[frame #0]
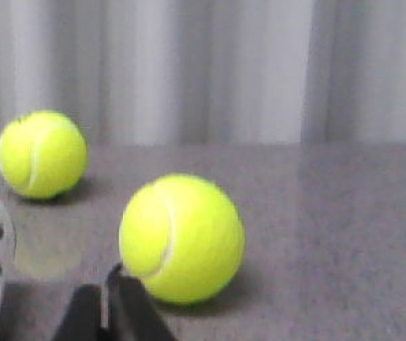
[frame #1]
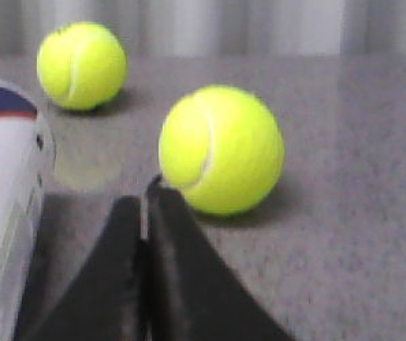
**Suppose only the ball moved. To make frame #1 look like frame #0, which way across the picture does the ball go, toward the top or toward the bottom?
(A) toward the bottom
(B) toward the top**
A

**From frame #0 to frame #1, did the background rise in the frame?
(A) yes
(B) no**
A

